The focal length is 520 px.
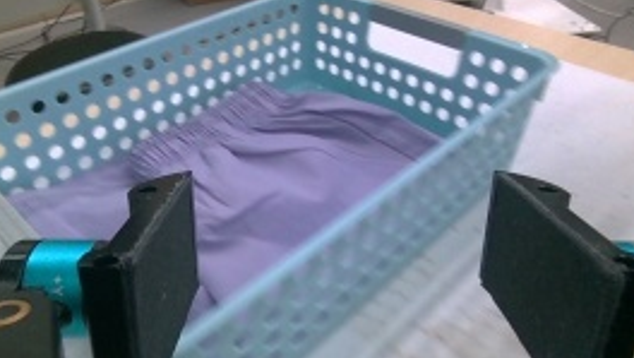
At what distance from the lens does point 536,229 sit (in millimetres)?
89

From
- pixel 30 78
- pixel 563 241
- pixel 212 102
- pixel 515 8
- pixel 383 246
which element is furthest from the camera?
pixel 515 8

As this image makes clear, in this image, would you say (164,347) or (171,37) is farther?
(171,37)

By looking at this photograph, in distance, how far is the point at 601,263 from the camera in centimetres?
7.3

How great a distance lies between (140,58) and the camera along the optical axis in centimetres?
33.1

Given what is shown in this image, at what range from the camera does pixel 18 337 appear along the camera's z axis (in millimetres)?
58

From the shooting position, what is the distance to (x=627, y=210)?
0.344 metres

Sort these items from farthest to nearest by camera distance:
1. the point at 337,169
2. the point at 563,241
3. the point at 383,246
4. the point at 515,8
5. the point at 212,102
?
the point at 515,8
the point at 212,102
the point at 337,169
the point at 383,246
the point at 563,241

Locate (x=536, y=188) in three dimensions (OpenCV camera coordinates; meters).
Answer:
(0.040, 0.002, 0.096)

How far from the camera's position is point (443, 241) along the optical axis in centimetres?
31.1

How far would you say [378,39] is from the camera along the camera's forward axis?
582 mm

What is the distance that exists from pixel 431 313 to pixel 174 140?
7.58 inches

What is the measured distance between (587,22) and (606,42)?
0.115 metres

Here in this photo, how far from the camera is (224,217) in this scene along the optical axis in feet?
0.933

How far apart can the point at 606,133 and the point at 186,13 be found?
233.8 centimetres

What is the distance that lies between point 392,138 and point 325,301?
0.157m

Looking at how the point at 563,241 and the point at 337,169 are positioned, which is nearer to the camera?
the point at 563,241

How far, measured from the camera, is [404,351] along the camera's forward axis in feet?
0.816

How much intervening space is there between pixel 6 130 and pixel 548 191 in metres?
0.290

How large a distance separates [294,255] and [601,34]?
2.566 metres

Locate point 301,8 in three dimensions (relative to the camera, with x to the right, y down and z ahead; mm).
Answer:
(-13, -136, 423)

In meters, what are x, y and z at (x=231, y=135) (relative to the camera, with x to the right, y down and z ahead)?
(-0.058, -0.029, 0.353)
